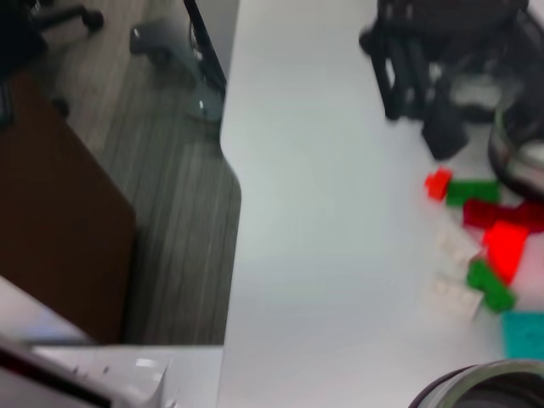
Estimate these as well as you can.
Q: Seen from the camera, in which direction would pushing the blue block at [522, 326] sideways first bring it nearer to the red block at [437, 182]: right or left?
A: Left
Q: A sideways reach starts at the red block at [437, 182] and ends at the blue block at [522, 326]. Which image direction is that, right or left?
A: Right
